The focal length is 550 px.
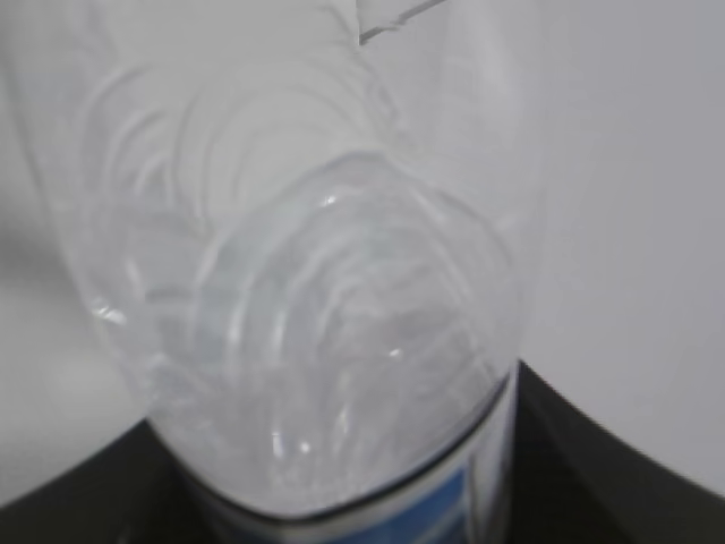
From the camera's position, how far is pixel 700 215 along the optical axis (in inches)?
11.94

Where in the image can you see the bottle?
(316, 295)

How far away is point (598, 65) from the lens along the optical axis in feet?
1.156

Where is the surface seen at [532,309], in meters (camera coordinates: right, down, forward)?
(0.104, 0.036, 0.345)

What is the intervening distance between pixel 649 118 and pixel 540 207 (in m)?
0.079

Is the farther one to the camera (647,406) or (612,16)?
(612,16)

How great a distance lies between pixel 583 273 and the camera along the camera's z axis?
1.092 ft

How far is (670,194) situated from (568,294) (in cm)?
7.9

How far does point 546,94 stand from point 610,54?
43 mm

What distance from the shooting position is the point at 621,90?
34.1 cm

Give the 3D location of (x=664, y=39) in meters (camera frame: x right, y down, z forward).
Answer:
(0.177, -0.126, 0.332)

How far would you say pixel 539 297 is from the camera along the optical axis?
1.132 ft

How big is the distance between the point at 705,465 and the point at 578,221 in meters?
0.145

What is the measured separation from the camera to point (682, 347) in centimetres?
29.6

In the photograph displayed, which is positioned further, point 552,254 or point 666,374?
point 552,254

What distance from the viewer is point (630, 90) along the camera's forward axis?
0.338 meters

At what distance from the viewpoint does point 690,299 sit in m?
0.298
